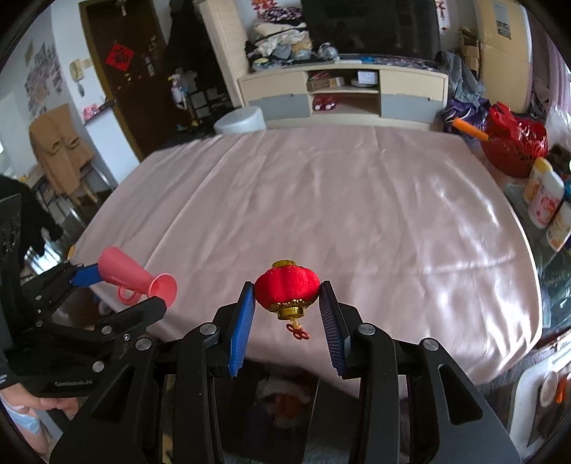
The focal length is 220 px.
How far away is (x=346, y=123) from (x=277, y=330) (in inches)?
60.57

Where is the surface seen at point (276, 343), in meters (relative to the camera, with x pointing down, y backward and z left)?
(0.111, -0.207, 0.009)

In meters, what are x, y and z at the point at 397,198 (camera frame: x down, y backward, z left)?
(-0.056, -0.303, -0.173)

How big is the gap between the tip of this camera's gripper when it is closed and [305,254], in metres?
0.144

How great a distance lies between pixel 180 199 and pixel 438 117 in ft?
5.245

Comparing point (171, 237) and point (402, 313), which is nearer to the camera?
point (402, 313)

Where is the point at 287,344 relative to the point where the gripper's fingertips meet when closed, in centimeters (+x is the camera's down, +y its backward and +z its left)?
(7.5, -7.5, -0.1)

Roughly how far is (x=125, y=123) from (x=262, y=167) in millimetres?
1780

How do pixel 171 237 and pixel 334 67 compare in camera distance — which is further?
pixel 334 67

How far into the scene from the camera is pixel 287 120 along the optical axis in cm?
148.7

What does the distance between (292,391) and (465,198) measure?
1.799 ft

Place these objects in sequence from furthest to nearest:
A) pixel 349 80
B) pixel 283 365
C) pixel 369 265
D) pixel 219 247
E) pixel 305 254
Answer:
pixel 349 80
pixel 219 247
pixel 305 254
pixel 369 265
pixel 283 365

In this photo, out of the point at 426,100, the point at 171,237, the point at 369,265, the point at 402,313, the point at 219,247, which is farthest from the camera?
the point at 426,100

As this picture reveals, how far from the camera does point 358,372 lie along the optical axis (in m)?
0.064

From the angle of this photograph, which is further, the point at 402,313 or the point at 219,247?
the point at 219,247

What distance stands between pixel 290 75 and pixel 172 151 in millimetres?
1069

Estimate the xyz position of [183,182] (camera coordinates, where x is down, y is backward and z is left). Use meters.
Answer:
(-0.124, -0.467, 0.239)

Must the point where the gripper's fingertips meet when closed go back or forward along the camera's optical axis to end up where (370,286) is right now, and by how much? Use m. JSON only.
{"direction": "forward", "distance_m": 0.096}

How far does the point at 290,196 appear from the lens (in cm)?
35.1

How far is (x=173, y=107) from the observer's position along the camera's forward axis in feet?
6.184

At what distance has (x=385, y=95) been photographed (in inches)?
44.07

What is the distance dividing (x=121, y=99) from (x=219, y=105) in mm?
1020

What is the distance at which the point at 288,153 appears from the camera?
0.448 m

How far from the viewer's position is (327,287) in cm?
10.9

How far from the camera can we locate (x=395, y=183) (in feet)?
1.069

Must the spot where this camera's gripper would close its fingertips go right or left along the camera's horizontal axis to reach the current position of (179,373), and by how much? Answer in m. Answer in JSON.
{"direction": "left", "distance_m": 0.034}

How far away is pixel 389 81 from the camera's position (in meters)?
1.029
